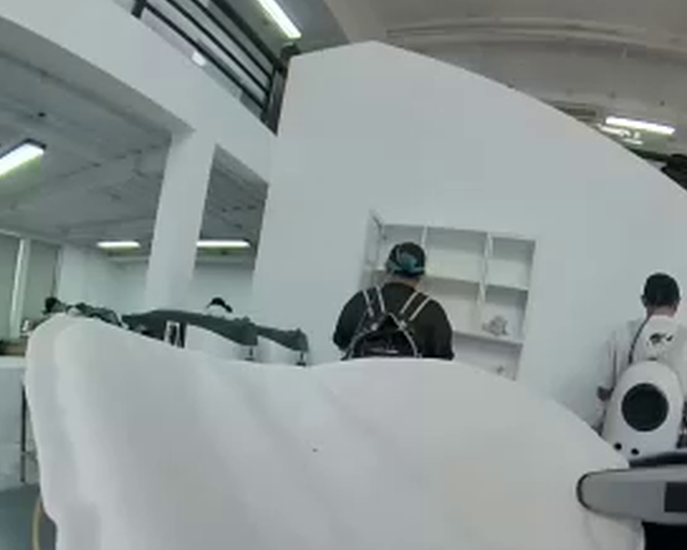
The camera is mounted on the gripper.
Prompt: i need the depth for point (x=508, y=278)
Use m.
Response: ~2.40 m

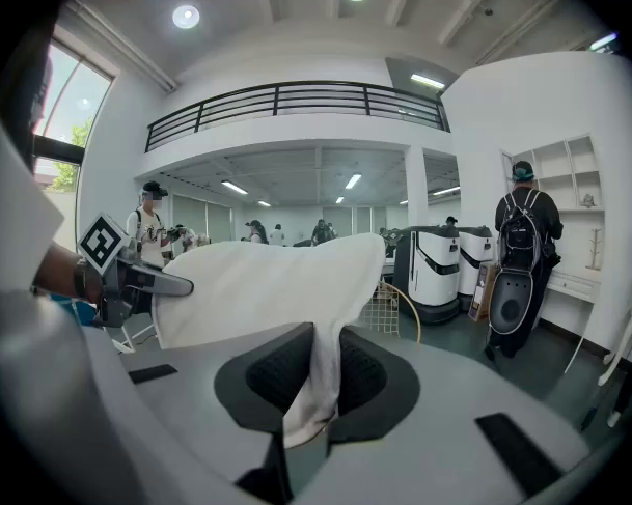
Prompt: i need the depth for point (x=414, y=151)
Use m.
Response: ~1.82 m

